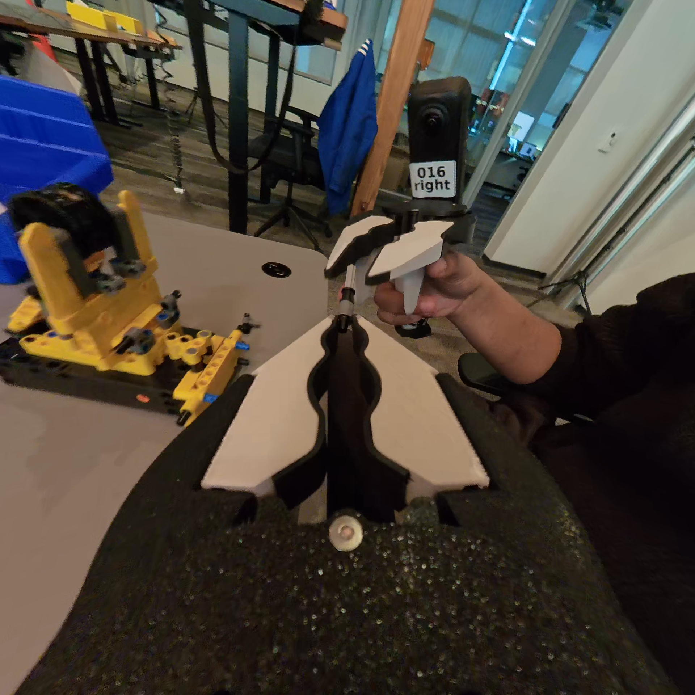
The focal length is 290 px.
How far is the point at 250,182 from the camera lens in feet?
8.957

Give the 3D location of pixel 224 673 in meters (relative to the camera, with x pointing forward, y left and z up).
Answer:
(0.038, 0.016, -0.042)

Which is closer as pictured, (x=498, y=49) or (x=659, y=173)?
(x=659, y=173)

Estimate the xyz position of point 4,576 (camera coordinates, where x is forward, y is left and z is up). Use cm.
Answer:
(12.1, 14.3, -9.5)

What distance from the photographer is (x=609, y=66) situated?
187.5 cm

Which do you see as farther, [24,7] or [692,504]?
[24,7]

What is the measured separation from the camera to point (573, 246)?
256.0cm

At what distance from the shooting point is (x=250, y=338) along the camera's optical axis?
257 mm

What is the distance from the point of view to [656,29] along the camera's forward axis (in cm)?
174.5

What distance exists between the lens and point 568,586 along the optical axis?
4.9cm

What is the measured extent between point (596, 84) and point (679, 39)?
0.407 m

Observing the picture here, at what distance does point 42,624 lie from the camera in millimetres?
115

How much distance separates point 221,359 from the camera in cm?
19.1

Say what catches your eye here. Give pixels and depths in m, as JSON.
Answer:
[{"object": "table", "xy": [225, 263], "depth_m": 0.333}, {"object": "blue bin", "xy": [37, 143], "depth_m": 0.313}]

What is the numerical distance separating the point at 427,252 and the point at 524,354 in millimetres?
273

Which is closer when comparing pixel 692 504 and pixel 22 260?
pixel 692 504

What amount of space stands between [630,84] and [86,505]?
320.1 cm

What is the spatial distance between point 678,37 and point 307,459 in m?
3.241
